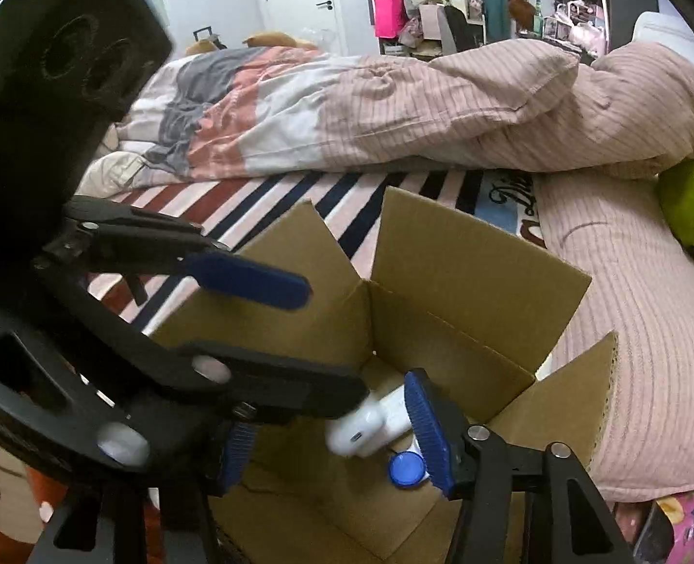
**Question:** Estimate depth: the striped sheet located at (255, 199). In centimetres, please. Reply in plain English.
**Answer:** Looks like 48.8 cm.

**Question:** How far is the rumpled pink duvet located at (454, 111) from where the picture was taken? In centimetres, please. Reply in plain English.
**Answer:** About 34.1 cm.

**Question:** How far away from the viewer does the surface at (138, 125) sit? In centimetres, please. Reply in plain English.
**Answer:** Roughly 58.0 cm from the viewpoint.

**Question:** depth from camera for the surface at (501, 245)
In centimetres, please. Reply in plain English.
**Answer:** 13.9 cm.

